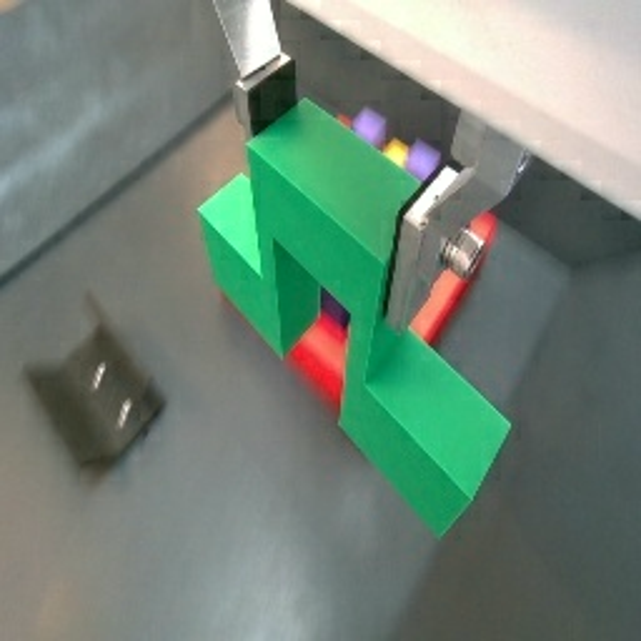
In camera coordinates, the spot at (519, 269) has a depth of 480 millimetres.
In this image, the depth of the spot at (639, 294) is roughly 376 millimetres.
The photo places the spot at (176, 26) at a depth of 597 millimetres.
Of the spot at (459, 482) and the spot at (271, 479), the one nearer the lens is the spot at (459, 482).
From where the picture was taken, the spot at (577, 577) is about 255 millimetres away.
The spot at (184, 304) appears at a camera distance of 473 millimetres.
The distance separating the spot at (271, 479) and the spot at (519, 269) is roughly 352 millimetres.
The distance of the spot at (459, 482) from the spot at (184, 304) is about 394 millimetres.
